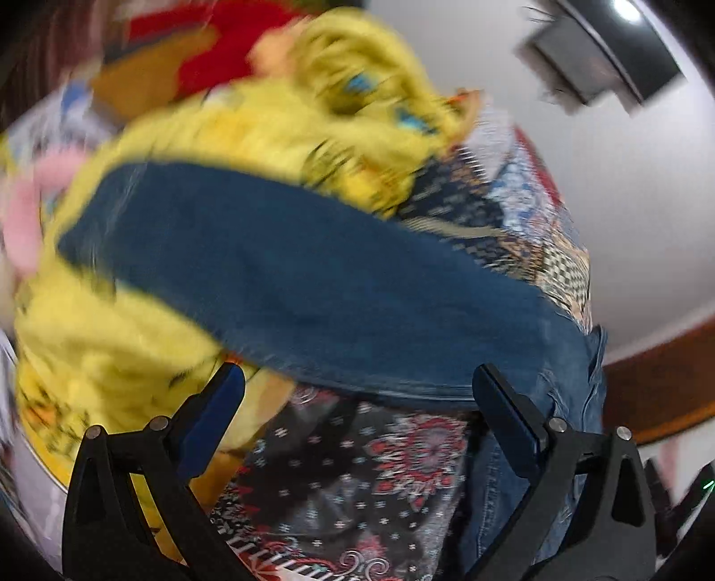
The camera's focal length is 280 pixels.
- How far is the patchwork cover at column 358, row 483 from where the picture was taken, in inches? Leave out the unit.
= 5.9
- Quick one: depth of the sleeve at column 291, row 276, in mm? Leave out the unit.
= 171
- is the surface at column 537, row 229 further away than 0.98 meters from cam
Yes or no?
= no
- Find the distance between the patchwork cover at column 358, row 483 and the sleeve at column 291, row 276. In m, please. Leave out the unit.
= 0.146
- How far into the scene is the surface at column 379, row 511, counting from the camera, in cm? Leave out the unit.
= 14.6
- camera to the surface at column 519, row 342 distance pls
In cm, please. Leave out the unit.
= 23.9
